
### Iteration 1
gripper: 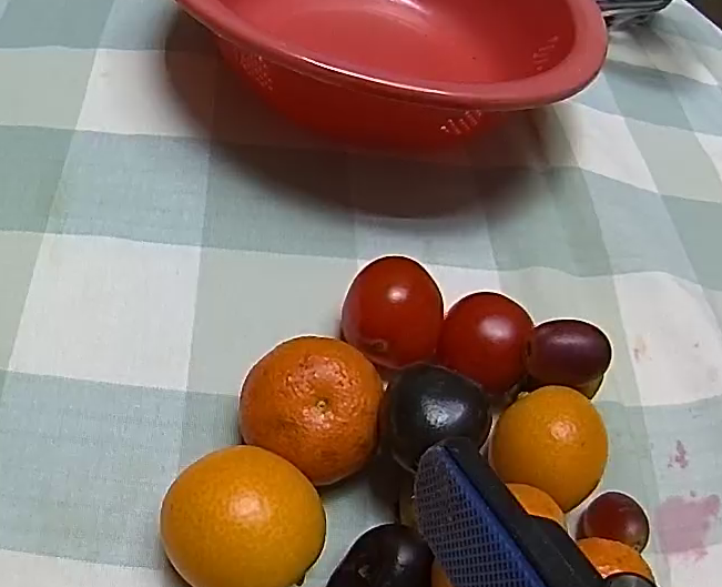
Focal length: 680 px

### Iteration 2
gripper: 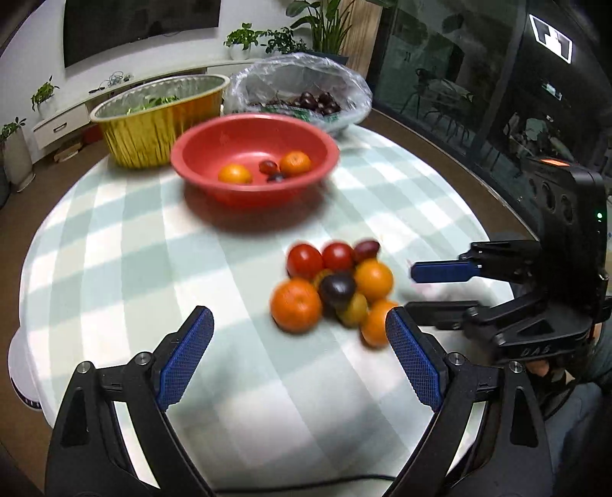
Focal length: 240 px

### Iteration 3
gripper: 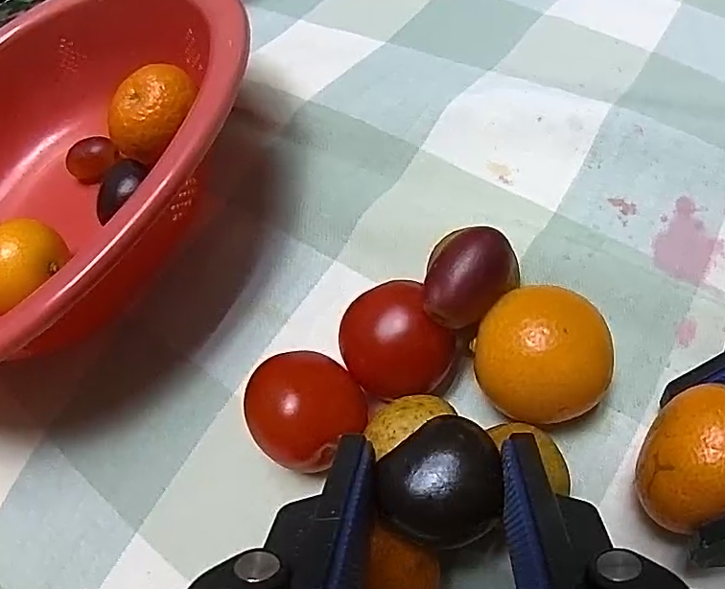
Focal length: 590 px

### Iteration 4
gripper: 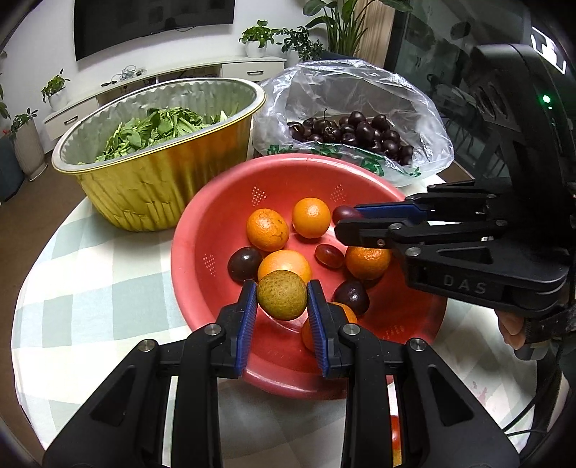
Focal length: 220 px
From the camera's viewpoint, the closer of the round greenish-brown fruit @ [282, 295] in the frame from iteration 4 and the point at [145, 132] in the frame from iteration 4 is the round greenish-brown fruit @ [282, 295] in the frame from iteration 4.
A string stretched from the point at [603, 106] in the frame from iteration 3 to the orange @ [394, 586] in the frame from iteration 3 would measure 7.0 inches.
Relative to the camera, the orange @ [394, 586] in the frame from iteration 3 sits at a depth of 4.5 inches.
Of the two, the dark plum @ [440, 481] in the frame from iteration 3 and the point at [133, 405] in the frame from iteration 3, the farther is the point at [133, 405] in the frame from iteration 3.
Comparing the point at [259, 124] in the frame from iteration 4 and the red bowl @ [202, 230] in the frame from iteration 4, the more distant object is the point at [259, 124] in the frame from iteration 4.
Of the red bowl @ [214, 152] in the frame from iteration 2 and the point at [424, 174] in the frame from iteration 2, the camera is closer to the red bowl @ [214, 152] in the frame from iteration 2.
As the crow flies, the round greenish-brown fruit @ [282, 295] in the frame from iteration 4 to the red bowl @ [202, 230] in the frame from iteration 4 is 2.8 inches.
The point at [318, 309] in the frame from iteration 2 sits 6.5 inches from the camera.
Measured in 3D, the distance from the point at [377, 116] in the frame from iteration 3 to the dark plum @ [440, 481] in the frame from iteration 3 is 5.9 inches.
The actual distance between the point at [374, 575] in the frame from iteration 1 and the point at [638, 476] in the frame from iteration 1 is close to 4.3 inches.
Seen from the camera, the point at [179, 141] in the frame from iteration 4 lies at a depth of 4.8 inches.
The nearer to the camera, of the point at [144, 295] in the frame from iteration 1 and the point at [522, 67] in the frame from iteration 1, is the point at [144, 295] in the frame from iteration 1.
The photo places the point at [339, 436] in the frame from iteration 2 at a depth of 4.9 inches.
